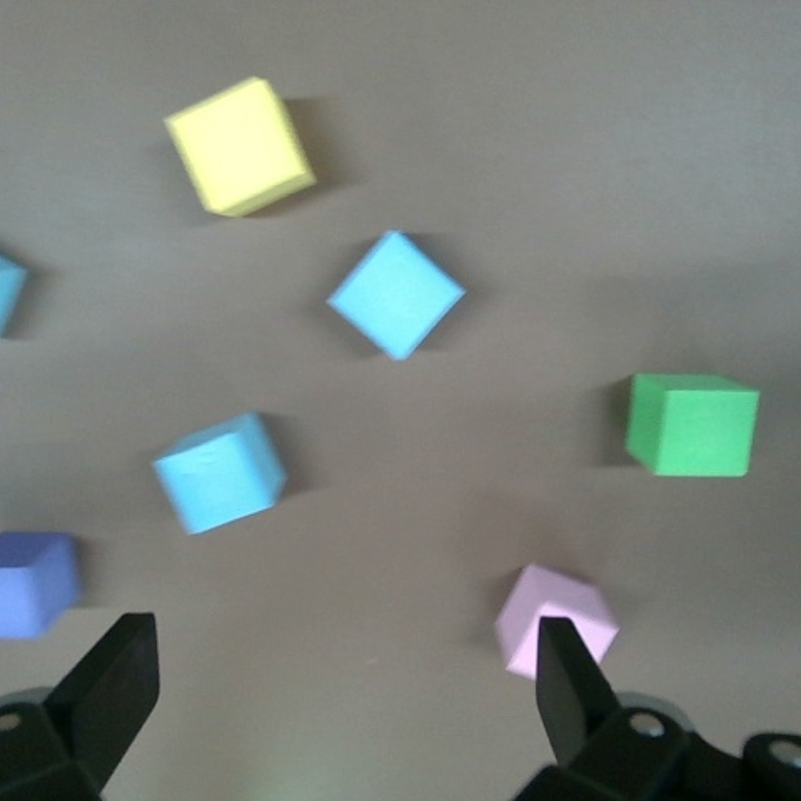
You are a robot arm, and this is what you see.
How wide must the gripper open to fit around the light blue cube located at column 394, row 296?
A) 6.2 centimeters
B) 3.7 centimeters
A
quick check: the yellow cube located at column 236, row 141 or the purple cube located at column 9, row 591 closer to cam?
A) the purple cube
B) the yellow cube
B
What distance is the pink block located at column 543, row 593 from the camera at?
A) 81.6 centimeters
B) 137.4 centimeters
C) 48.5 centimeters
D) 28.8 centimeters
C
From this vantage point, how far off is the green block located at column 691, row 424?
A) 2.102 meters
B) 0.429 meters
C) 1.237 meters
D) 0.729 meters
B
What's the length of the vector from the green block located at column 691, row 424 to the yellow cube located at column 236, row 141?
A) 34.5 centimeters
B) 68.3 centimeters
A
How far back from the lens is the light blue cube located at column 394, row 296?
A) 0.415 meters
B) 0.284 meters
A
